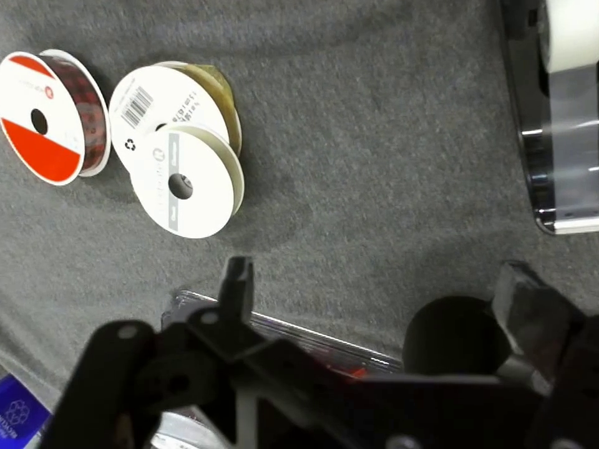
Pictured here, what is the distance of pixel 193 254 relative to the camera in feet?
1.28

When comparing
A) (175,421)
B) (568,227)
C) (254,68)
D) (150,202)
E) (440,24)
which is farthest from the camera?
(175,421)

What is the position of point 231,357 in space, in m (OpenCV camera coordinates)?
(-0.014, 0.028, 0.097)

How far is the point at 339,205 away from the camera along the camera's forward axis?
1.071 ft

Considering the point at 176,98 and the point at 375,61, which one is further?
the point at 176,98

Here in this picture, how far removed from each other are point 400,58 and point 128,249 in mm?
283

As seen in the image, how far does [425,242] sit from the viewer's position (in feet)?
1.04

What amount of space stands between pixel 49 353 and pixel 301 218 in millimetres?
374

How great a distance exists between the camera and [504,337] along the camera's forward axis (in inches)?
10.40

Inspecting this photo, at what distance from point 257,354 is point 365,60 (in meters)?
0.23

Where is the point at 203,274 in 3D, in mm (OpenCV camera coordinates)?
(-84, 44, 396)

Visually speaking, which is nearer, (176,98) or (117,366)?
(117,366)

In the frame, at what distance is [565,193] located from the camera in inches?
8.70

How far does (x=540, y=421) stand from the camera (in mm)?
76

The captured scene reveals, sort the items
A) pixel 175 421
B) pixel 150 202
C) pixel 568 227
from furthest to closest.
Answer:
pixel 175 421, pixel 150 202, pixel 568 227

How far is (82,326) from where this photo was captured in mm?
483

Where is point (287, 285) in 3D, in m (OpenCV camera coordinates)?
(-0.009, 0.050, 0.372)

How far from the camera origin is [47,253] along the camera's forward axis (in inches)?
17.66

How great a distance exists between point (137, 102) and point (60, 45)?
82 mm

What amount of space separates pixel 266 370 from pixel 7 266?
1.604 ft

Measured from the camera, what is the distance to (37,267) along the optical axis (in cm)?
46.3

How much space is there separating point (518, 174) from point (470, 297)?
93 mm
